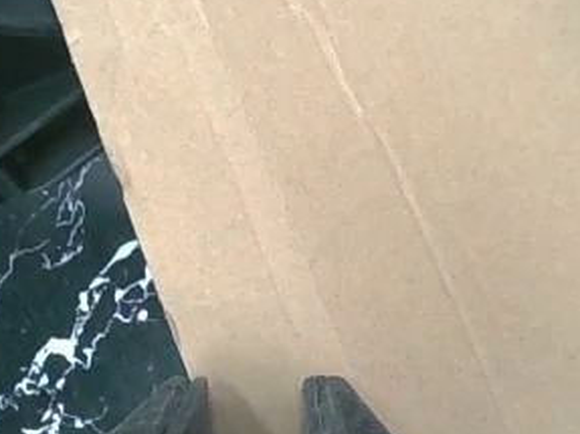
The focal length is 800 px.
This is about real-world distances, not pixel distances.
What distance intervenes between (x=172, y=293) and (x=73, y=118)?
85 millimetres

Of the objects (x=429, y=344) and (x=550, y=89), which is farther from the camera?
(x=550, y=89)

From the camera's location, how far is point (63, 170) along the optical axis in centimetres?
22.4

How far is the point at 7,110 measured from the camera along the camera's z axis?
0.655 ft

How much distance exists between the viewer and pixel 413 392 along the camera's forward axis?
0.153 meters

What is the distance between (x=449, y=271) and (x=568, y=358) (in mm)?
32

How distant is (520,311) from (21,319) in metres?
0.229

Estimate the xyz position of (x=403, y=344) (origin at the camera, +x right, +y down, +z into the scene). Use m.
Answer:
(0.023, 0.025, 0.157)

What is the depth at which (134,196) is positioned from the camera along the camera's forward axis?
0.161 m

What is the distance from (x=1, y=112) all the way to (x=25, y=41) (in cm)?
2.1

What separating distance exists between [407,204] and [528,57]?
0.184 ft

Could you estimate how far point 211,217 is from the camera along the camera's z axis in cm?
16.1

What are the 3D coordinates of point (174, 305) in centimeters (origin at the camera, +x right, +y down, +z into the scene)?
(-2.2, 1.7, 15.3)

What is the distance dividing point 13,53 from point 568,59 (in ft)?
0.440

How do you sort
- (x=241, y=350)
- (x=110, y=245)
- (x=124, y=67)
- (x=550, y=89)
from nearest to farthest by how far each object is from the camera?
(x=241, y=350) → (x=124, y=67) → (x=550, y=89) → (x=110, y=245)

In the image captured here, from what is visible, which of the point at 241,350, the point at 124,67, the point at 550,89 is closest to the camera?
the point at 241,350

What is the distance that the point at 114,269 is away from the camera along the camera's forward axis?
0.315 meters

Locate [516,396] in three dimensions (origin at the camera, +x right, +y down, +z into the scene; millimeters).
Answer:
(46, 37, 159)

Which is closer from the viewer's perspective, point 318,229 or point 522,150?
point 318,229

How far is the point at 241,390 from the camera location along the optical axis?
148 mm

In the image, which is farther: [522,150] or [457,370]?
[522,150]

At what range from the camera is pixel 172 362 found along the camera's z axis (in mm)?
297

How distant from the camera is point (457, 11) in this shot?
0.647 feet
